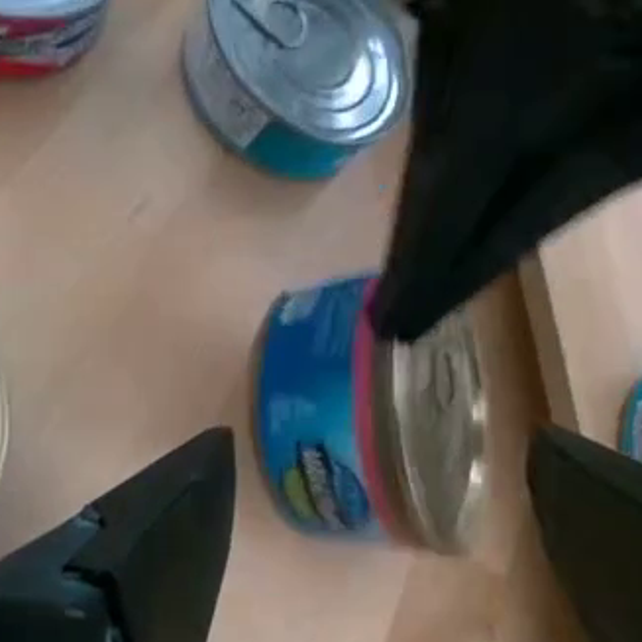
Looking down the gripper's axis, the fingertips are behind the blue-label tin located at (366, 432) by 40 millimeters.
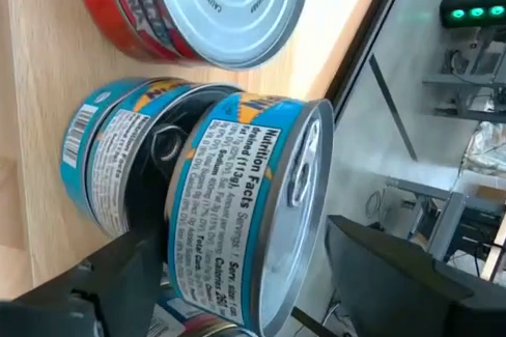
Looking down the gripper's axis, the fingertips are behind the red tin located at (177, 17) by 35 millimeters.
